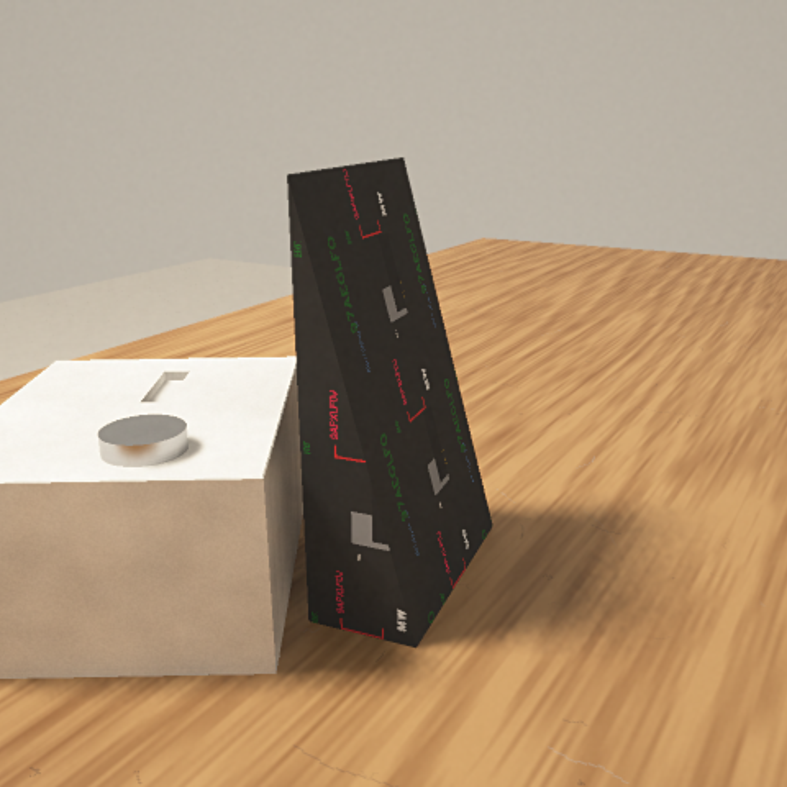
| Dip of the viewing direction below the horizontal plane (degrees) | 19° |
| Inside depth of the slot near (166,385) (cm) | 0.4 cm |
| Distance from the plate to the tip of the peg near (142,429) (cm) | 0.7 cm |
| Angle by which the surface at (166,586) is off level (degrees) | 90° |
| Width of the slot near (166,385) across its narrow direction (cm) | 1.1 cm |
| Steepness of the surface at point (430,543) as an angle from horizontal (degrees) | 75° |
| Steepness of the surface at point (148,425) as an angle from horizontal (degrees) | 0° |
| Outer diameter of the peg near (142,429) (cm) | 2.7 cm |
